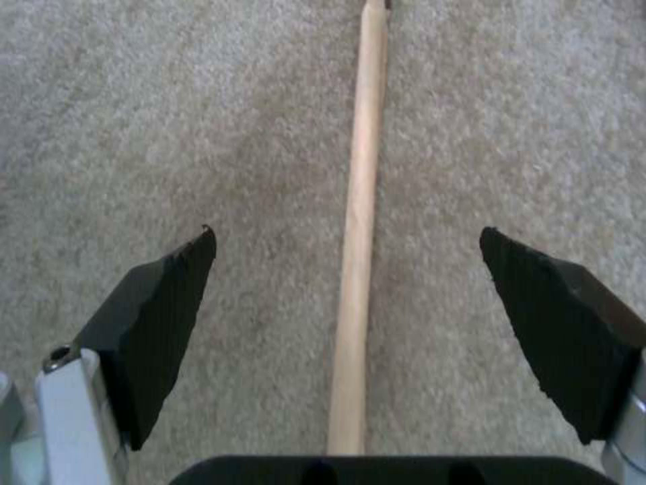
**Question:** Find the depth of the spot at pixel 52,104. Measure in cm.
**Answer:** The spot at pixel 52,104 sits about 19 cm away.

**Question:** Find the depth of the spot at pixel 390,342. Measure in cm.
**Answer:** The spot at pixel 390,342 sits about 16 cm away.

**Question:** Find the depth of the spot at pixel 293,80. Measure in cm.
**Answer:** The spot at pixel 293,80 sits about 19 cm away.

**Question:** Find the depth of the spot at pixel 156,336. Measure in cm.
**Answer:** The spot at pixel 156,336 sits about 8 cm away.

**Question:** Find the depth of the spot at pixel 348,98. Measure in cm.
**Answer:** The spot at pixel 348,98 sits about 19 cm away.

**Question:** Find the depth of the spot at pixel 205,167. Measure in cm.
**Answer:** The spot at pixel 205,167 sits about 18 cm away.

